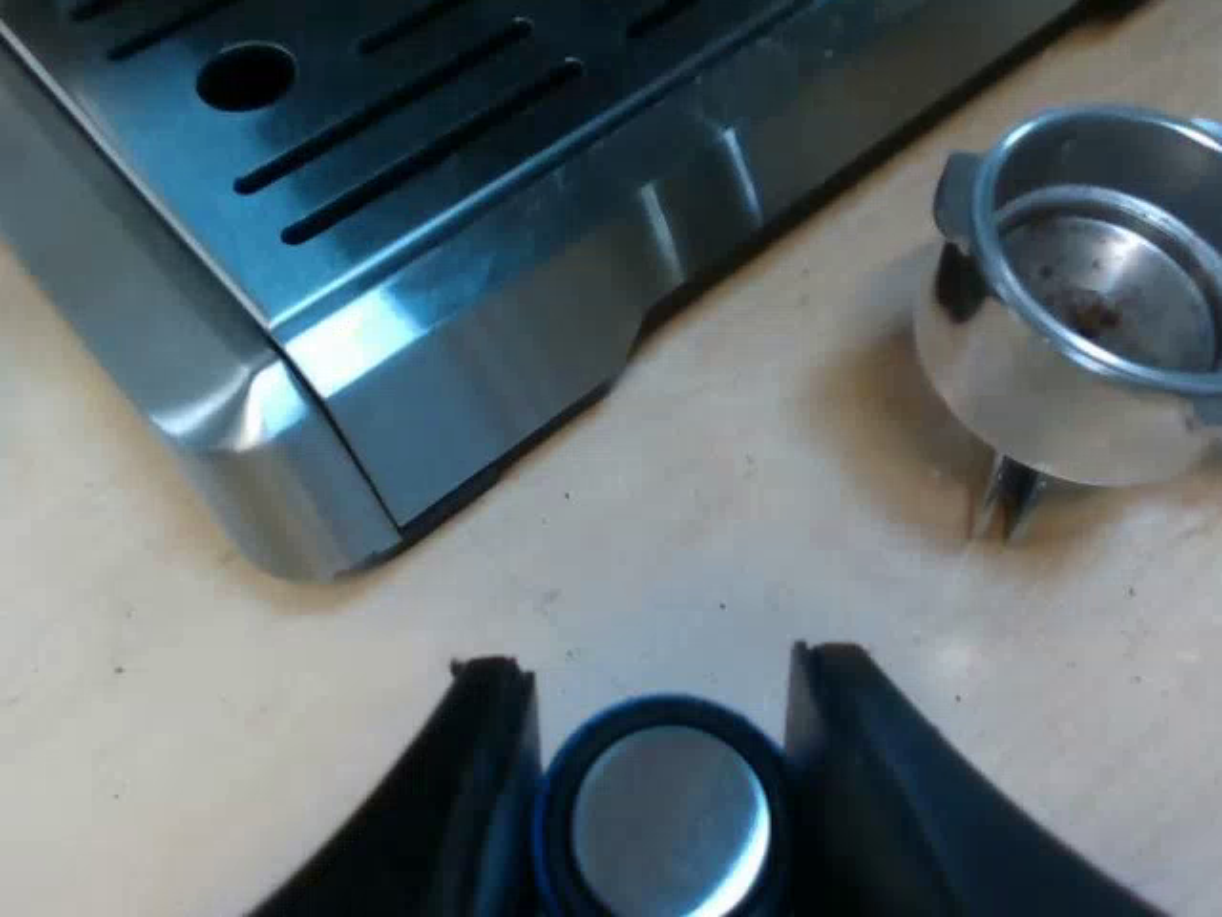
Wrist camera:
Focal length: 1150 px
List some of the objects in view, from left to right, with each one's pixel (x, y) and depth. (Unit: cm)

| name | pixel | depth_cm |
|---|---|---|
| silver espresso machine | [348, 260] | 20.0 |
| metal portafilter | [1068, 319] | 20.4 |

